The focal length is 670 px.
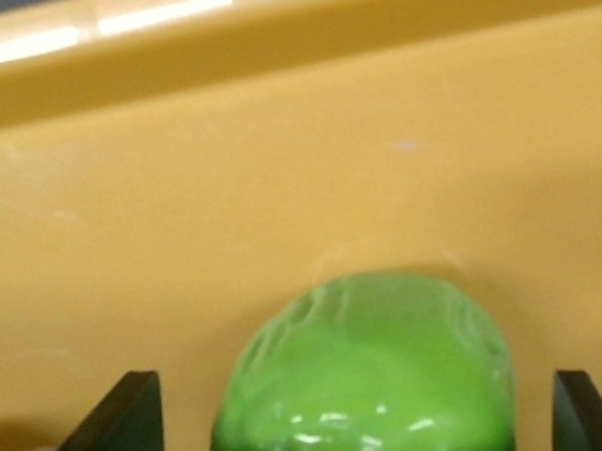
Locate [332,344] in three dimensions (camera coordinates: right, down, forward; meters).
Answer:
(0.007, 0.023, 0.137)

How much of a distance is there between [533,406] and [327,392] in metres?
0.08

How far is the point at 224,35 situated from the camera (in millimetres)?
166

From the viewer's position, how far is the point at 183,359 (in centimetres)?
19.7

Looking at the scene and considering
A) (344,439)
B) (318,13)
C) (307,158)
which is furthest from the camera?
(307,158)

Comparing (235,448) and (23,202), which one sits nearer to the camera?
(235,448)

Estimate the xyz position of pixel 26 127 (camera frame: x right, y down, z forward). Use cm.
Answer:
(-7.5, -2.8, 19.4)

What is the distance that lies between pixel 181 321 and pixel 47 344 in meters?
0.04

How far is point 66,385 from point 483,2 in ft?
0.51

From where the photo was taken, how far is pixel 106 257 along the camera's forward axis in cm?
19.6

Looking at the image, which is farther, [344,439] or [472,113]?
[472,113]

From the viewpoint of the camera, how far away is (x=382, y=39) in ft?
0.57

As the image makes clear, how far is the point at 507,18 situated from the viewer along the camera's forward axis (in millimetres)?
170

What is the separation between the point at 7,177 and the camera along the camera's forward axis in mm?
196

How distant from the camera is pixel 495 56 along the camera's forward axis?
17.4 cm

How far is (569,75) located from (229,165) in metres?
0.10

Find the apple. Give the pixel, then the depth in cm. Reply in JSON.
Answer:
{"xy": [363, 408], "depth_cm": 12.9}

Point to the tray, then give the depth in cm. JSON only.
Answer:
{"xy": [349, 0], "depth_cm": 15.9}

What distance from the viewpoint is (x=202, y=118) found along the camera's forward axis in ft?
0.61
